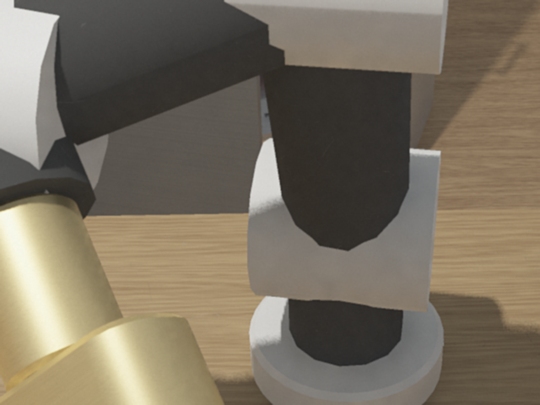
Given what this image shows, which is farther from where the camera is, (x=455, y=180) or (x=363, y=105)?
(x=455, y=180)

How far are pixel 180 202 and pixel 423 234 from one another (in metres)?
0.968

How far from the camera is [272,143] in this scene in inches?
27.72

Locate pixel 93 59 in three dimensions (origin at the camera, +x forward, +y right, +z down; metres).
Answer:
(0.492, -0.079, -0.064)

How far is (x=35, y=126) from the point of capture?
1.565 feet

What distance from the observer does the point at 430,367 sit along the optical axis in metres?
0.740

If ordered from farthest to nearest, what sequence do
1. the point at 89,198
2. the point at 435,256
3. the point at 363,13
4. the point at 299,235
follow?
the point at 435,256 → the point at 299,235 → the point at 89,198 → the point at 363,13

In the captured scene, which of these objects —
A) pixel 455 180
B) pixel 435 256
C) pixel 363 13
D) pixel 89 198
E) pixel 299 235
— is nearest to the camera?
pixel 363 13

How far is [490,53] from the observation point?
2557mm

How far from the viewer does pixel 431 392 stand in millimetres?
758

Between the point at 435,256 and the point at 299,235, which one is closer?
the point at 299,235

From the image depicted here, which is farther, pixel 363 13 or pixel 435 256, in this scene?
pixel 435 256

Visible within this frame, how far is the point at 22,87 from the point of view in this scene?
47.7cm

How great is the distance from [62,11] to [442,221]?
0.499m

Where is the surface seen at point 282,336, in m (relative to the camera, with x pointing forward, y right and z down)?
(0.765, 0.009, 0.093)

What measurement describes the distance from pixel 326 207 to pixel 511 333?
9.78 inches

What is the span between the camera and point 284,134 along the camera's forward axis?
1.944 ft

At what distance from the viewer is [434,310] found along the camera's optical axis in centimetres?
78.4

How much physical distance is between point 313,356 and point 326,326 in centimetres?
3.3

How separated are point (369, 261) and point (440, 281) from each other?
206mm

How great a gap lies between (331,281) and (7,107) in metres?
0.270

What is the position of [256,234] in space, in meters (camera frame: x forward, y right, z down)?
(0.675, -0.008, 0.020)

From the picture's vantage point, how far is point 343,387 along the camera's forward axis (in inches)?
28.48
